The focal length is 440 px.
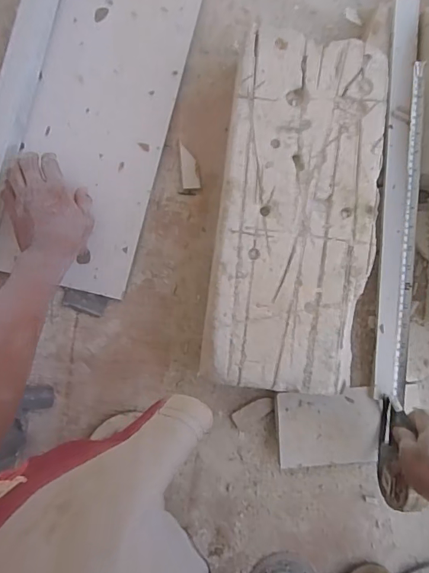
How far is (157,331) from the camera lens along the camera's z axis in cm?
62.7

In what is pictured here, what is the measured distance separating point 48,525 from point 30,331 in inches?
10.78

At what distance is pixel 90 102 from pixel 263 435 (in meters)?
0.528

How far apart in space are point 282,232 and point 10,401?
349 mm

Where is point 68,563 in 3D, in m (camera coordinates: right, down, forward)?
(-0.061, 0.116, 0.191)

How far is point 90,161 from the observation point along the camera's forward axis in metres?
0.618

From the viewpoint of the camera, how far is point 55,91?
0.615m

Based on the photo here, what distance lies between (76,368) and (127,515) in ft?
1.419

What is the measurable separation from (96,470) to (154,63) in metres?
0.586

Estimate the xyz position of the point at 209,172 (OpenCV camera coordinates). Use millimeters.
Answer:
(-7, -169, 646)

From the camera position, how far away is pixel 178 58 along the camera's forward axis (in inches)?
25.08

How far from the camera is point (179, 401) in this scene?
0.844 ft

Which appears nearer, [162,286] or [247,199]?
[247,199]

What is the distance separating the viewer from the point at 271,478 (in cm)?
61.8

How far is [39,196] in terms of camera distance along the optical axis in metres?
0.514

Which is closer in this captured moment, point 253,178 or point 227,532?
point 253,178

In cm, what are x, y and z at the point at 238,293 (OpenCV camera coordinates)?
(2.9, 0.8, 53.5)

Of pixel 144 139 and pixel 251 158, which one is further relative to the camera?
pixel 144 139

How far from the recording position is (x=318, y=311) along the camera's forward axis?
539mm

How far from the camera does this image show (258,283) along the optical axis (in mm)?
539

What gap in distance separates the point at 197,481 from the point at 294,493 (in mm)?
135
